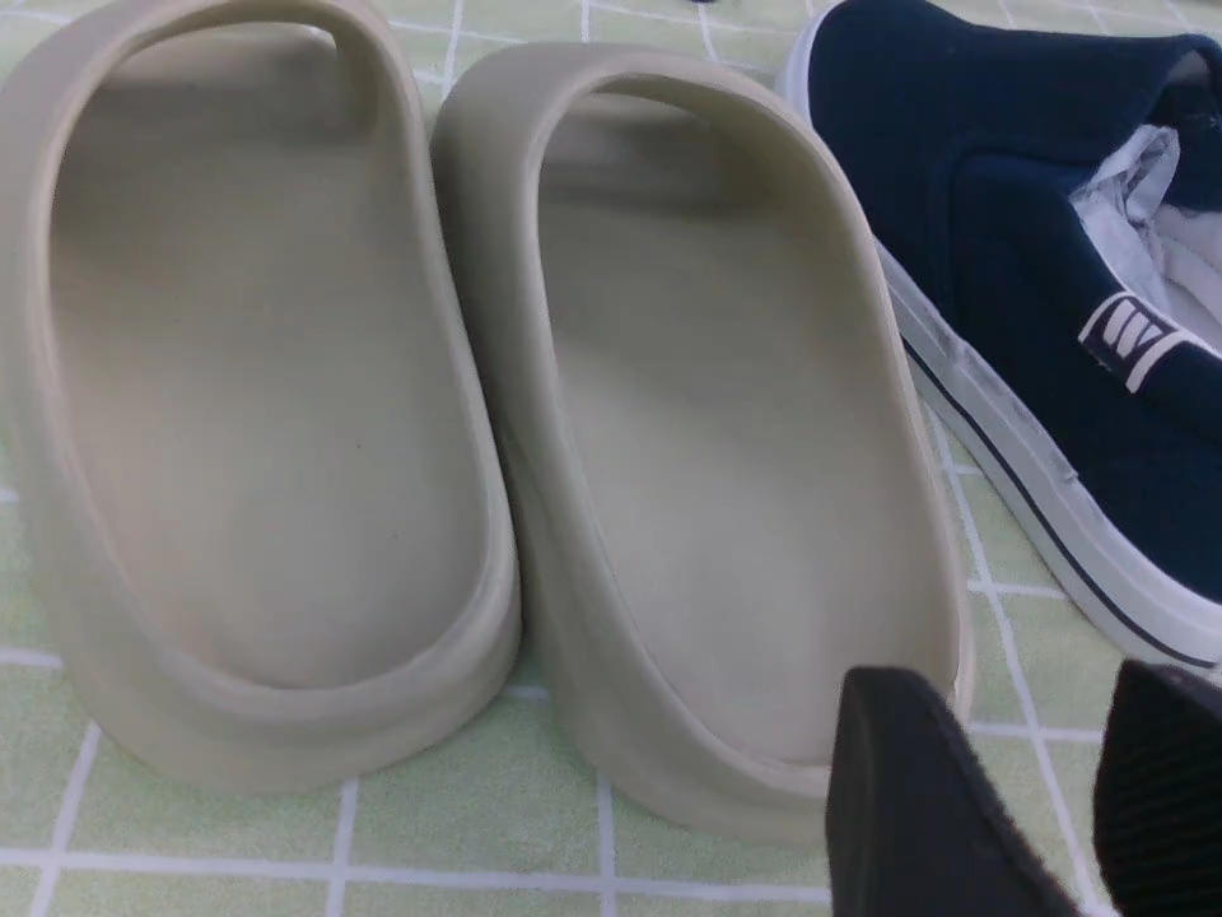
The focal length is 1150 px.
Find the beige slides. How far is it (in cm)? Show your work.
Pixel: (469, 382)
Opposite edges: (8, 439), (467, 339)
Apparent size = √((467 - 8)² + (439 - 339)²) = 470 px
Physical size ≈ 9.0 cm
Distance from the camera = focal length × physical size / apparent size = 1150 × 9.0 / 470 = 22.0 cm
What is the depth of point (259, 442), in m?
0.242
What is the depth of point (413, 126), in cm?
25.5
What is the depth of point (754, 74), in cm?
43.0
